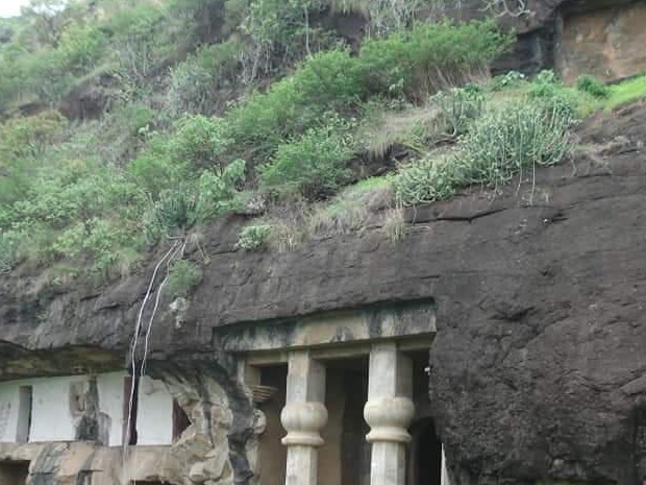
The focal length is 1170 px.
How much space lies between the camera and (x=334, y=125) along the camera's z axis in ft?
58.3

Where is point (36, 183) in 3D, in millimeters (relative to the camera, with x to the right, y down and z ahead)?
(-5602, -1165, 22894)

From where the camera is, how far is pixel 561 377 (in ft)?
38.8

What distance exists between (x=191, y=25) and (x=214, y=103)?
4070mm

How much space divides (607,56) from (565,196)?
6.87 meters

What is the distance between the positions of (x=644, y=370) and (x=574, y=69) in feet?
29.0

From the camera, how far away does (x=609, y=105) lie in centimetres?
1458

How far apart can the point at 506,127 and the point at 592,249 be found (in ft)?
7.95

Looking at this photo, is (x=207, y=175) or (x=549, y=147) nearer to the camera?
(x=549, y=147)

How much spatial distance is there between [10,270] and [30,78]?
12259 mm

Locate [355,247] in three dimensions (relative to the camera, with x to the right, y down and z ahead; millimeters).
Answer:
(399, 64, 14315)

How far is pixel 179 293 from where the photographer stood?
15932mm

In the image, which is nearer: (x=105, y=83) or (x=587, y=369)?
(x=587, y=369)

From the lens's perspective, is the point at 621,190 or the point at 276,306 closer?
the point at 621,190

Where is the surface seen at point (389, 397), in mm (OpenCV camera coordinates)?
(798, 1872, 14130)

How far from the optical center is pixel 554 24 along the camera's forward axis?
19.4 metres

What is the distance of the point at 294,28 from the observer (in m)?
23.0

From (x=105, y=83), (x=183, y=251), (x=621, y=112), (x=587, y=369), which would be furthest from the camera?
(x=105, y=83)

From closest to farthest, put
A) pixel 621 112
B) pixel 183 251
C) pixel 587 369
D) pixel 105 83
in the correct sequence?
pixel 587 369, pixel 621 112, pixel 183 251, pixel 105 83

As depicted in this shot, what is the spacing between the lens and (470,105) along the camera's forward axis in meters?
16.0

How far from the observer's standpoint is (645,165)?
12.5m

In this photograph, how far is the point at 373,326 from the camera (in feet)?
46.4

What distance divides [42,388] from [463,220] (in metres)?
9.82
